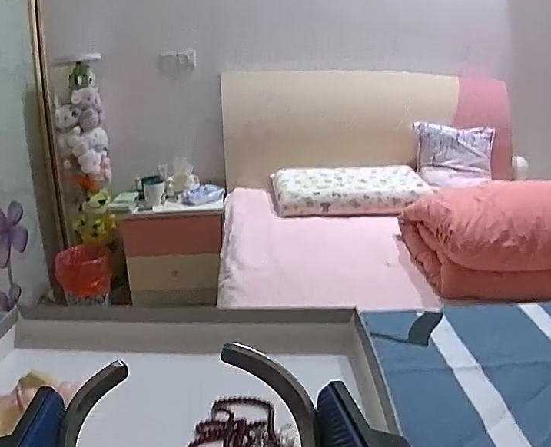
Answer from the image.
What's nearer the camera in this picture, the point at (249, 30) or the tray seen at (374, 380)?
(1) the tray seen at (374, 380)
(2) the point at (249, 30)
1
Is distance camera to the point at (73, 144) smaller than 3m?
(1) No
(2) Yes
2
camera-to-point at (189, 241) minus camera-to-point at (466, 347)?
(1) 3.3m
(2) 1.6m
2
please estimate depth for the point at (495, 98)
(1) 4.9m
(2) 1.5m
(3) 3.3m
(4) 2.2m
4
